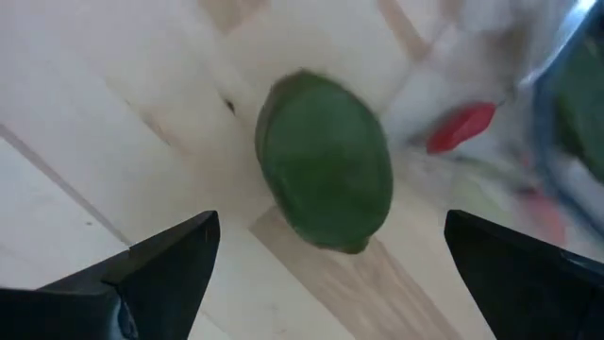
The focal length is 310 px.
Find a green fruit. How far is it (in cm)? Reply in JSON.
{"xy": [322, 150], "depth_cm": 11.3}
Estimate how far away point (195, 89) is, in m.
0.140
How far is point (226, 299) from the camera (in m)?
0.152
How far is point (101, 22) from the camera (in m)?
0.129
